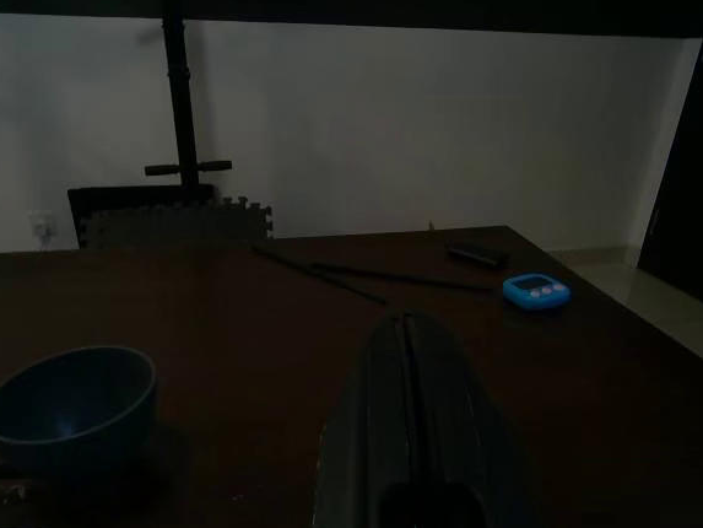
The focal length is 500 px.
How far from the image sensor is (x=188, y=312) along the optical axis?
53.0 cm

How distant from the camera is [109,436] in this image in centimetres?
28.1

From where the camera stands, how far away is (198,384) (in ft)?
1.360

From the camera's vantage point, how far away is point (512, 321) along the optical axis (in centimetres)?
52.3

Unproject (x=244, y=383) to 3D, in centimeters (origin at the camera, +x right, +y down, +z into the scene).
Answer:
(-8.8, 9.9, 41.7)

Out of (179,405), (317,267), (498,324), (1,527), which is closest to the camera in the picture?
(1,527)

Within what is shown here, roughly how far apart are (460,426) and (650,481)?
0.333 meters

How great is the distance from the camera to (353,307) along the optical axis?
1.782 feet

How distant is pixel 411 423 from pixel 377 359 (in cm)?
1.5

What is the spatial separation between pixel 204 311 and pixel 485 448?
491 mm

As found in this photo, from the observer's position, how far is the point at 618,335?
0.498 meters

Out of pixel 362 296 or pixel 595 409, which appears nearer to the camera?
pixel 595 409

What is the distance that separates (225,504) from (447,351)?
0.884ft

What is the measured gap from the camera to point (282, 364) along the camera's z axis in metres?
0.444

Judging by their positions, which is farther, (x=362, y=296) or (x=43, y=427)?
(x=362, y=296)

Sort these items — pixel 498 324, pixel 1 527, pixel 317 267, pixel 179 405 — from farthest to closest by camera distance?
pixel 317 267 → pixel 498 324 → pixel 179 405 → pixel 1 527

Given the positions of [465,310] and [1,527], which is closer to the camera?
[1,527]

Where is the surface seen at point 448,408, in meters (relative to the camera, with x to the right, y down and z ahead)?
(0.015, 0.022, 0.077)

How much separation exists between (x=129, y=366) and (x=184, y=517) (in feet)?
0.356

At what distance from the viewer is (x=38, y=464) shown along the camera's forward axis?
0.272 meters

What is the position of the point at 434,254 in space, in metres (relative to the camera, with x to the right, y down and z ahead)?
(0.112, -0.012, 0.683)

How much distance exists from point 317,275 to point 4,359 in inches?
12.70

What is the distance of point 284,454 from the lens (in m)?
0.345
